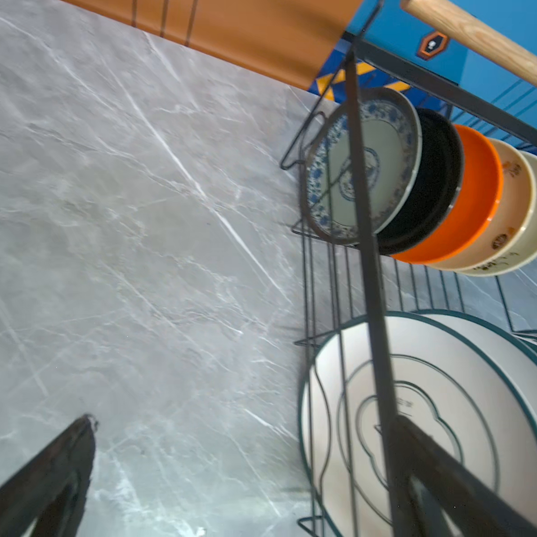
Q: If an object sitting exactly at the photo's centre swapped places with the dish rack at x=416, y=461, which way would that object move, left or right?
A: right
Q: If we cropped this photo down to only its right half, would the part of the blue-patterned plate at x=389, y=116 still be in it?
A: yes
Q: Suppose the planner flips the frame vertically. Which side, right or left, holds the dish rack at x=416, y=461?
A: right
